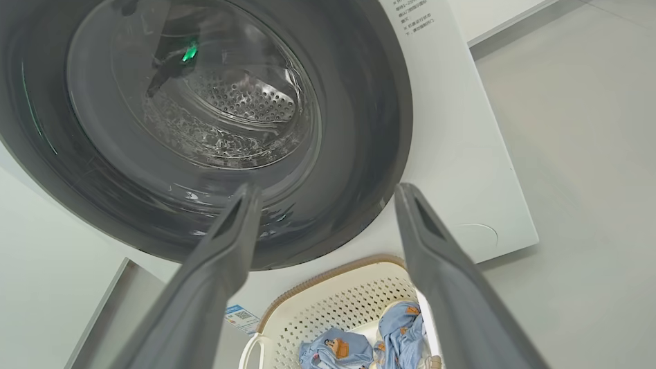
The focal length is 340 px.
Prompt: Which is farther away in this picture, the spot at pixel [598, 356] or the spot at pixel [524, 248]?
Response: spot at pixel [524, 248]

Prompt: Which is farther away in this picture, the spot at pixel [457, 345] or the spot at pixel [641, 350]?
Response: spot at pixel [641, 350]

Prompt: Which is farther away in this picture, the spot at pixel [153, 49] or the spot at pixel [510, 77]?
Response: spot at pixel [510, 77]

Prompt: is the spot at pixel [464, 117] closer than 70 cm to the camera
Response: Yes

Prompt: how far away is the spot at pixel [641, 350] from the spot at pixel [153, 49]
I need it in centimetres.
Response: 66.5

